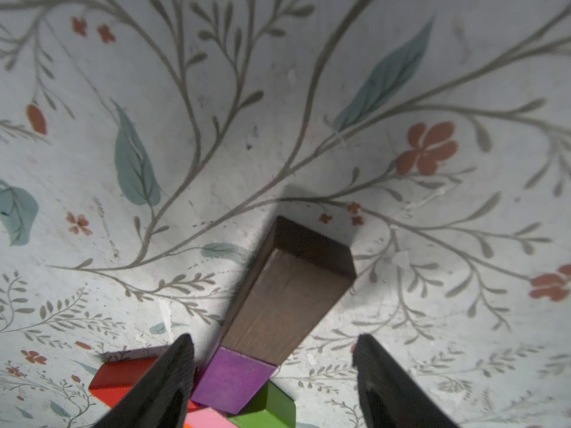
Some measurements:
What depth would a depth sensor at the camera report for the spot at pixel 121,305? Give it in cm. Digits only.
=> 11.7
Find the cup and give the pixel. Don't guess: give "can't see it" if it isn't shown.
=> can't see it
